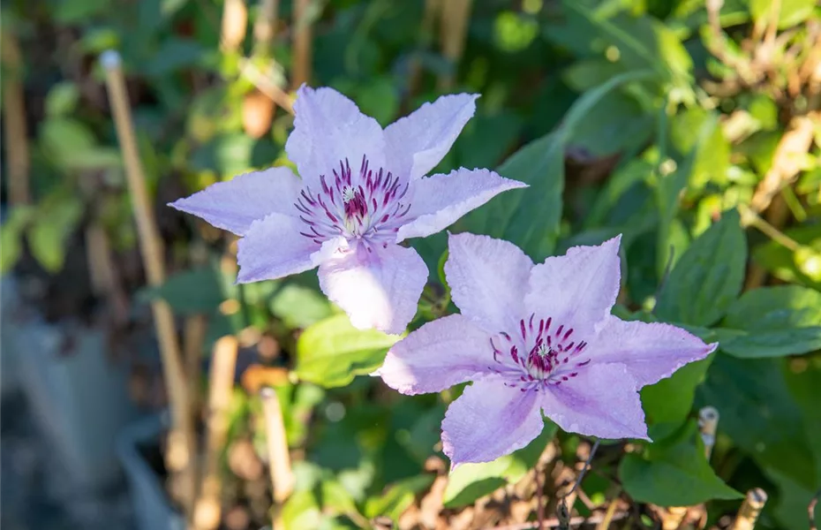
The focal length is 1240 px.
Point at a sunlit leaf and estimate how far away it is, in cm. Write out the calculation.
Position in the image: (339, 352)
Endpoints: (297, 359), (400, 337)
Size in pixels = √((400 − 297)² + (359 − 337)²) = 105 px
Real size ≈ 4.0 cm
Distance = focal length × real size ÷ size in pixels = 1240 × 4.0 ÷ 105 = 47.2 cm
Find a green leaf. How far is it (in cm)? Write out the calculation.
Position in the image: (543, 180)
Endpoints: (502, 238), (629, 72)
Size in pixels = √((629 − 502)² + (238 − 72)²) = 209 px
Real size ≈ 7.9 cm
Distance = focal length × real size ÷ size in pixels = 1240 × 7.9 ÷ 209 = 46.9 cm
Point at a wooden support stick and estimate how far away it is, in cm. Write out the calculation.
Position in the image: (156, 276)
Endpoints: (110, 50), (188, 513)
Size in pixels = √((188 − 110)² + (513 − 50)²) = 470 px
Real size ≈ 27.0 cm
Distance = focal length × real size ÷ size in pixels = 1240 × 27.0 ÷ 470 = 71.2 cm
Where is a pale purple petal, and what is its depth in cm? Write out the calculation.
Position in the image: (244, 199)
Endpoints: (170, 206), (301, 186)
Size in pixels = √((301 − 170)² + (206 − 186)²) = 133 px
Real size ≈ 4.6 cm
Distance = focal length × real size ÷ size in pixels = 1240 × 4.6 ÷ 133 = 42.9 cm
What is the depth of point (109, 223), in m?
0.872
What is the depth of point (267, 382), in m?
0.680
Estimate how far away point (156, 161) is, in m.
0.765
